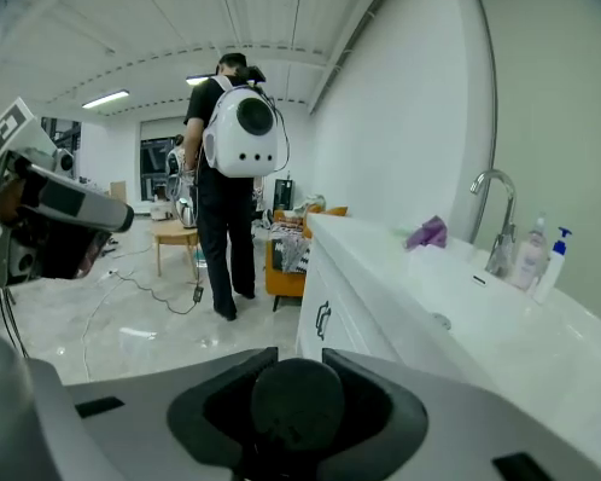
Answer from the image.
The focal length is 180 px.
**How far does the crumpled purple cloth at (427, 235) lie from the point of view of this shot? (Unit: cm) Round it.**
59cm

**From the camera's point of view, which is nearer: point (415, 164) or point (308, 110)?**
point (415, 164)

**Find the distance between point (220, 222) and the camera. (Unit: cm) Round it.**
106cm

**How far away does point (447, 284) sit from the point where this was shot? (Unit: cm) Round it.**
45cm

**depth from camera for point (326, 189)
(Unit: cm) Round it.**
243cm

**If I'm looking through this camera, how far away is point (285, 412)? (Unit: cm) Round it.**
6cm

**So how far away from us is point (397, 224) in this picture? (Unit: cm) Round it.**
92cm

